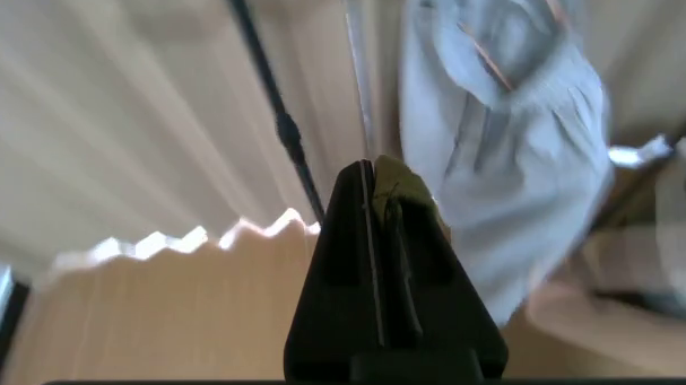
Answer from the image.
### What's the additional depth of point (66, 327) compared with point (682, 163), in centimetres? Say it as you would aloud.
fifty-four centimetres

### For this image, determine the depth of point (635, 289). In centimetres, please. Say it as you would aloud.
one hundred one centimetres

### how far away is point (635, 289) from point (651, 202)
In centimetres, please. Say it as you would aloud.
twenty-five centimetres

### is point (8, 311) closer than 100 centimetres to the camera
no

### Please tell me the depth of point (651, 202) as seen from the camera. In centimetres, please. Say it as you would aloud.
ninety-six centimetres

